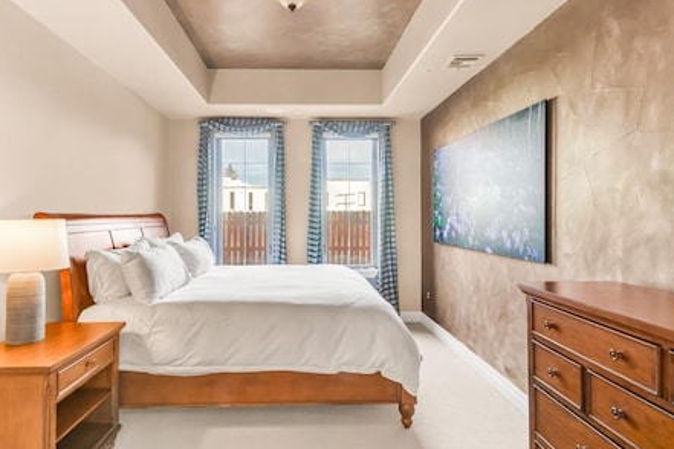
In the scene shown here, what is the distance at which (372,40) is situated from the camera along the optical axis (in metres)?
3.83

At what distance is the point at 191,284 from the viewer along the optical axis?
3.25 m

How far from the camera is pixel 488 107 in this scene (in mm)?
3490

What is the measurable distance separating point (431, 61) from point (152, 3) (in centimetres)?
214

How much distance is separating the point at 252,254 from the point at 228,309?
2.59 metres

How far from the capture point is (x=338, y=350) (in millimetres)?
2655

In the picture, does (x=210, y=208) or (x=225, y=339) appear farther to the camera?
(x=210, y=208)

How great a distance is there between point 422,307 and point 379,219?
1267mm

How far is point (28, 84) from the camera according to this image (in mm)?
2338

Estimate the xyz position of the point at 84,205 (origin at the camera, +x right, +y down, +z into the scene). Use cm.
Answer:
(-199, -15, 305)

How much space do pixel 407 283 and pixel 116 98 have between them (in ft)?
12.9

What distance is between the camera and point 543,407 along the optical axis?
187cm

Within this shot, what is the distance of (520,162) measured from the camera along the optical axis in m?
2.97

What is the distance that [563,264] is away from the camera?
102 inches

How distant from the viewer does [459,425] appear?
9.08 ft

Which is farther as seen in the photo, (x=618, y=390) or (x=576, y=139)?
(x=576, y=139)

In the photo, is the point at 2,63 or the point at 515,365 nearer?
the point at 2,63

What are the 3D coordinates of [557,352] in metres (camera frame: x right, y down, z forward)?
(0.88, 0.51, 1.75)

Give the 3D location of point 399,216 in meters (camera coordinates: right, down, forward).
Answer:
(0.78, -0.12, 5.37)

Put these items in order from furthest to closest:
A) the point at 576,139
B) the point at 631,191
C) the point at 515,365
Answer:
the point at 515,365 → the point at 576,139 → the point at 631,191

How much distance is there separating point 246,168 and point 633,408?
14.9ft

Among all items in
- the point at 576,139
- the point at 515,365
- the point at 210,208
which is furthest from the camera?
the point at 210,208

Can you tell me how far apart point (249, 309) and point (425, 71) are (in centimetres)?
245
